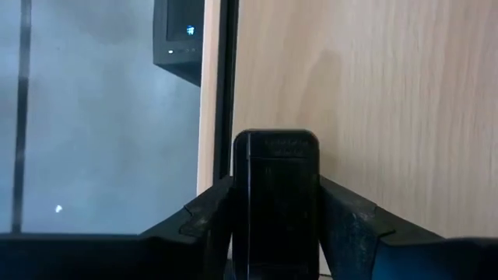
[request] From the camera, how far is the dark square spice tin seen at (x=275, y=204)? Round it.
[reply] 9 cm
